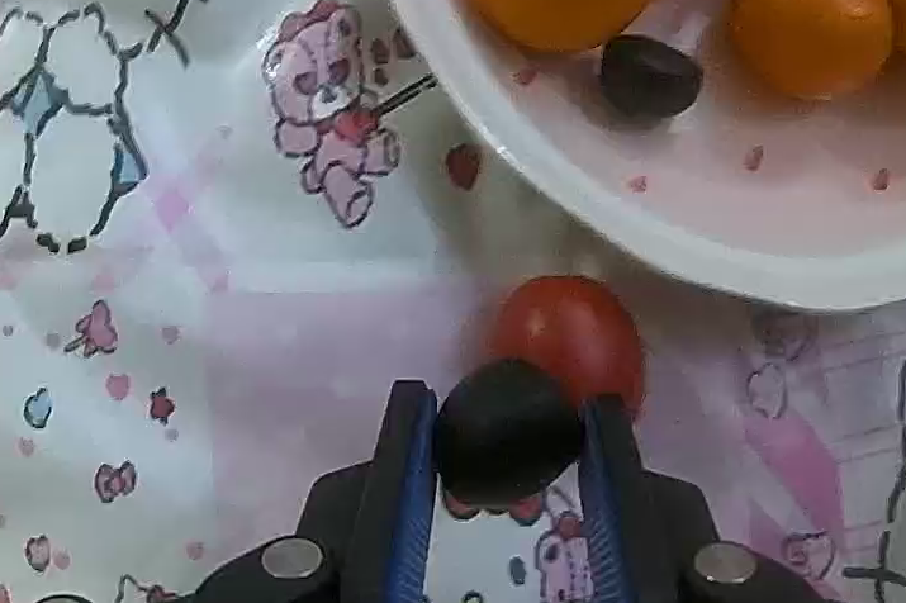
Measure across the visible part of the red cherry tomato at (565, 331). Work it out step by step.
Actual size ≈ 3.2 cm
Edge pixels: (507, 298), (643, 376)
Size in the image = √((643 − 507)² + (376 − 298)²) = 157 px
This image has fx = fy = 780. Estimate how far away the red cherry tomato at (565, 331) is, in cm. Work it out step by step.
Depth = focal length × actual size ÷ size in the image = 780 × 3.2 ÷ 157 = 15.9 cm
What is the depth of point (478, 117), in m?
0.153
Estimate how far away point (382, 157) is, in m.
0.170
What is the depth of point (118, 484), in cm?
14.1
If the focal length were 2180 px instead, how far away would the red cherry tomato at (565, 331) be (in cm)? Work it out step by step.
Depth = focal length × actual size ÷ size in the image = 2180 × 3.2 ÷ 157 = 44.4 cm
